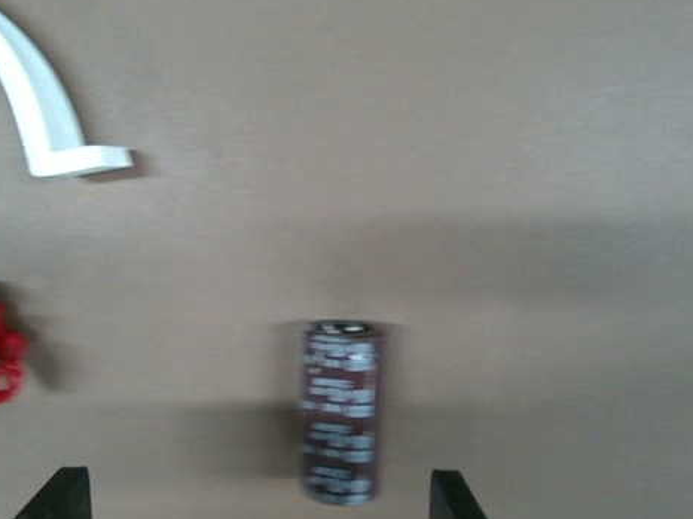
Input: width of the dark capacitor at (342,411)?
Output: 2.7 cm
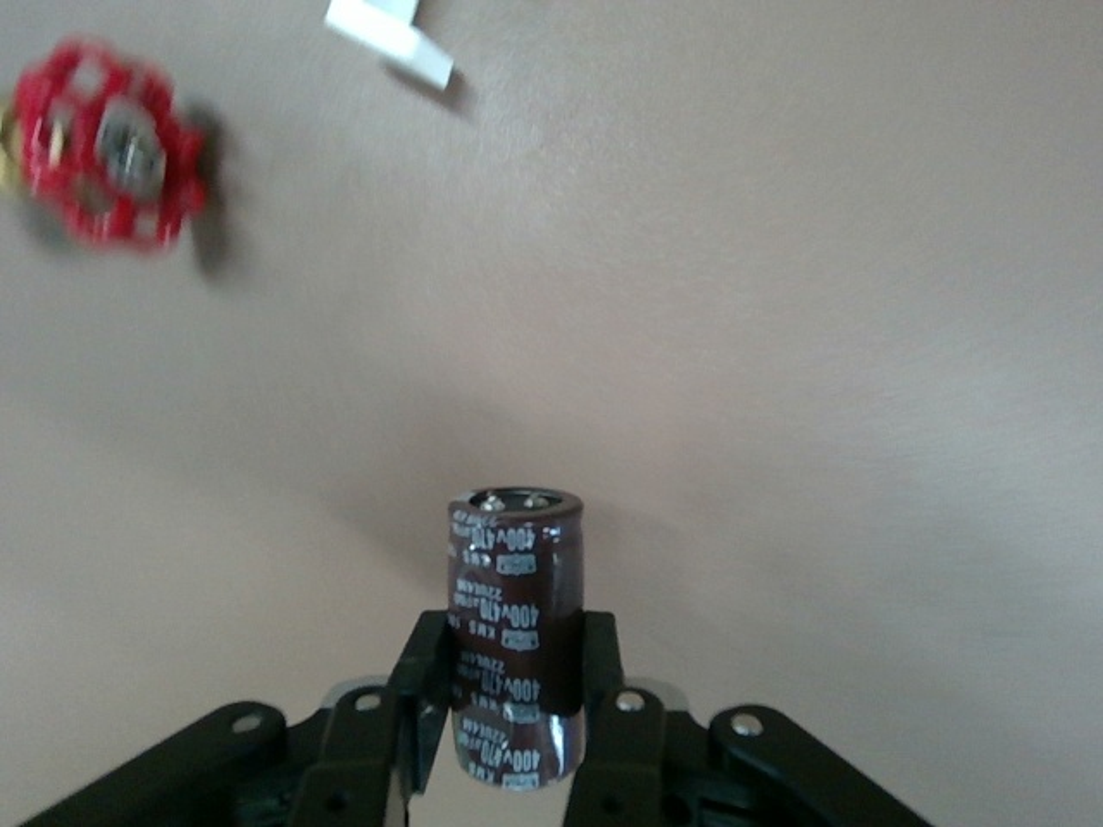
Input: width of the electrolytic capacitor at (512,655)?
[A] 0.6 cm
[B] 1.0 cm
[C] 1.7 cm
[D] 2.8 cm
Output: D
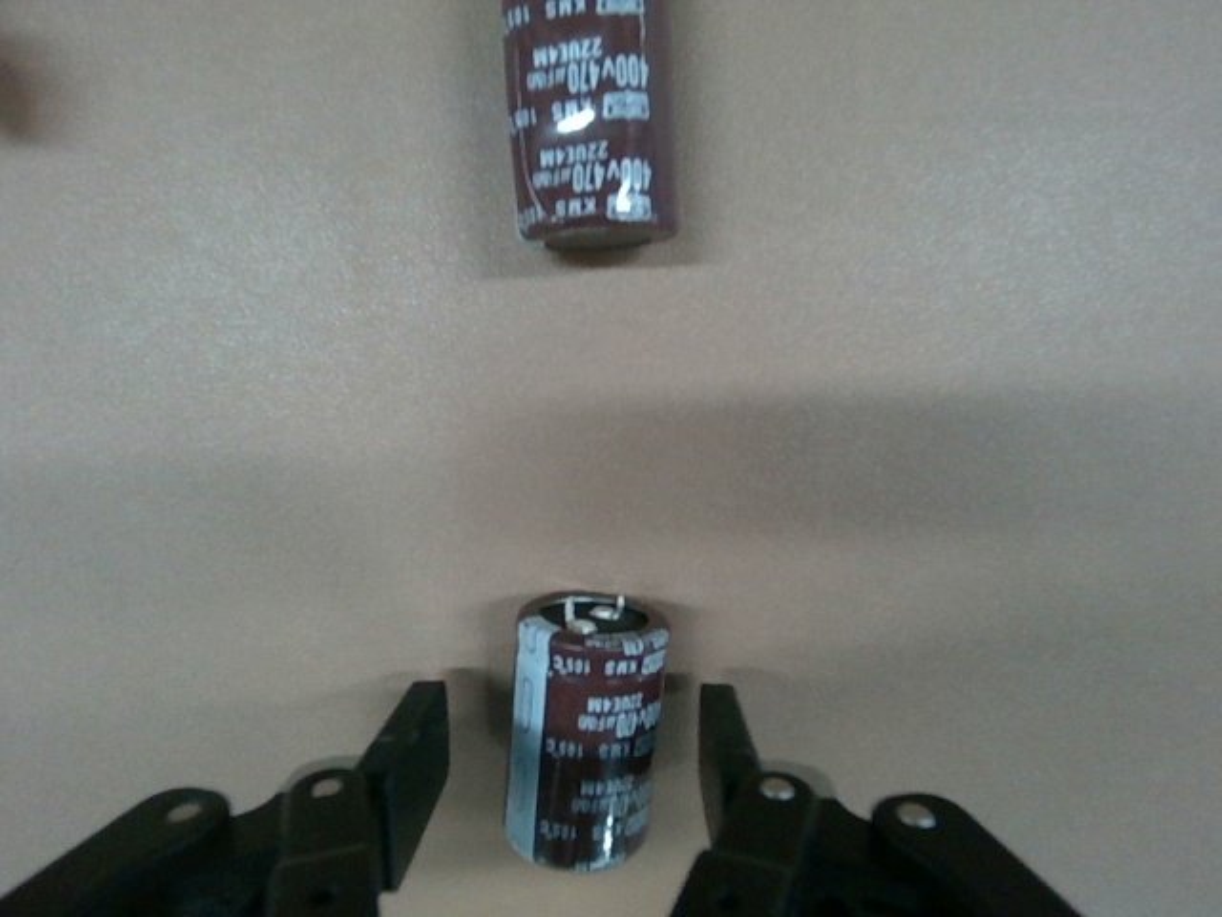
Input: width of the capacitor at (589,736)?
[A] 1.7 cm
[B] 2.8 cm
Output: B
